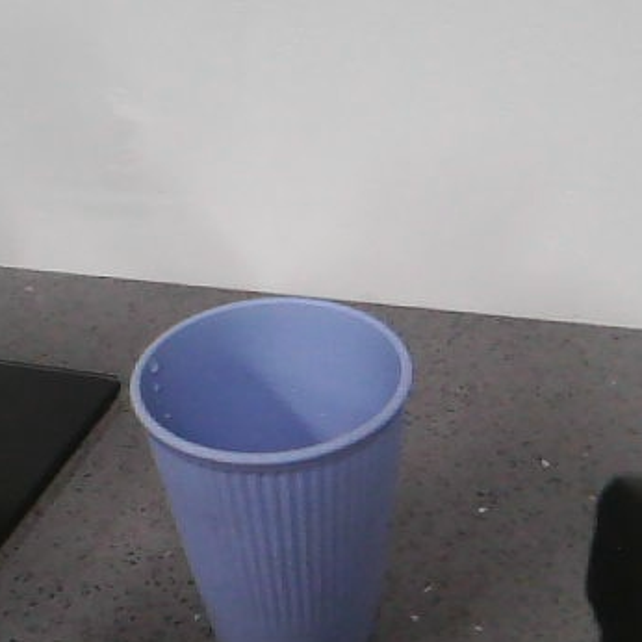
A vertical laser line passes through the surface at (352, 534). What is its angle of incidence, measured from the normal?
Approximately 83°.
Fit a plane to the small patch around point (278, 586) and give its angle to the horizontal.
Approximately 84°.
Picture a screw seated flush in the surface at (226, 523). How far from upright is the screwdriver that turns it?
Approximately 84°.
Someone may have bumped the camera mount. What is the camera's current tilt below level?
Approximately 32°.
